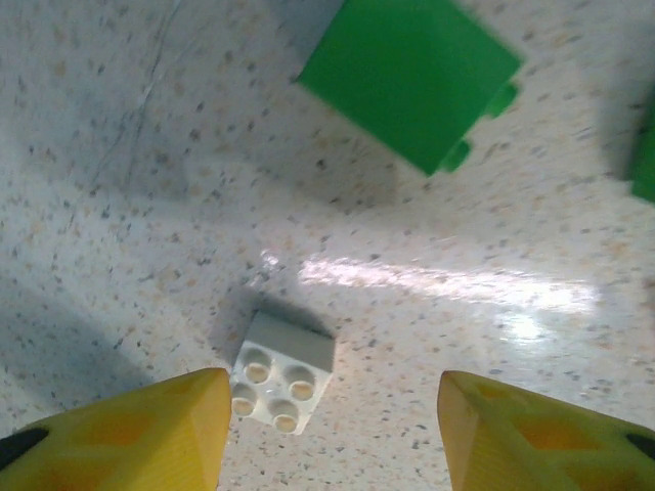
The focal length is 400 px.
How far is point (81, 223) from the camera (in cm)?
14.1
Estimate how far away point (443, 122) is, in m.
0.088
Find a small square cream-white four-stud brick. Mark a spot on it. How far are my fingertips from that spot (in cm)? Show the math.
Where the fingertips would meet: at (332, 391), depth ≈ 9.3 cm
Small square cream-white four-stud brick: at (281, 374), depth ≈ 13.5 cm
Ahead = object depth - fingertip depth = 13.5 - 9.3 = 4.2 cm
Right of the fingertips ≈ -1.7 cm
Down from the fingertips ≈ 1.0 cm
Total distance = sqrt(ahead^2 + right^2 + down^2) = sqrt(4.2^2 + (-1.7)^2 + 1.0^2) = 4.6 cm
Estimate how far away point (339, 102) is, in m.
0.089
